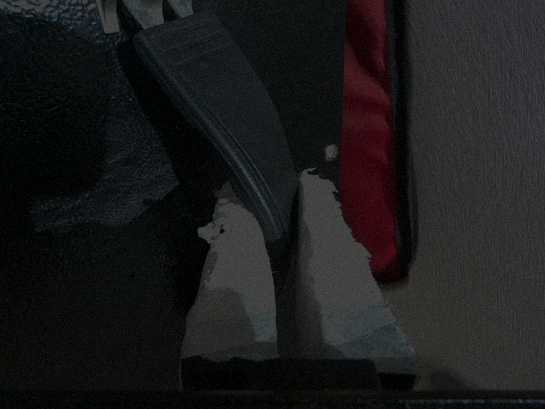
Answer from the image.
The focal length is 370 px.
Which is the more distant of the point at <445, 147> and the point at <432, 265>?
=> The point at <432, 265>.
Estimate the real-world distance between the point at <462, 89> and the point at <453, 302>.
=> I'd say 0.157m.
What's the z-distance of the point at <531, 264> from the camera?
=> Maybe 0.219m.
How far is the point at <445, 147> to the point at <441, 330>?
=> 0.159m or so.
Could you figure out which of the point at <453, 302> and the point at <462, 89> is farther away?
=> I think the point at <453, 302>.
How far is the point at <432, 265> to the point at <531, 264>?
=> Roughly 0.062m in a straight line.
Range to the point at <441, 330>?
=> Maybe 0.299m.
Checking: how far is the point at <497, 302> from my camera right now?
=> It's 0.249m away.
